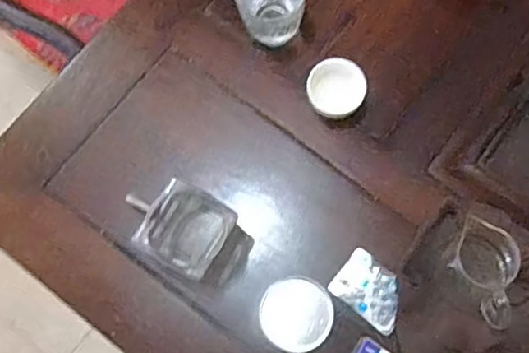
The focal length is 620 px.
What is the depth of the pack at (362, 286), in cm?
67.2
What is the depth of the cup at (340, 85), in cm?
70.3
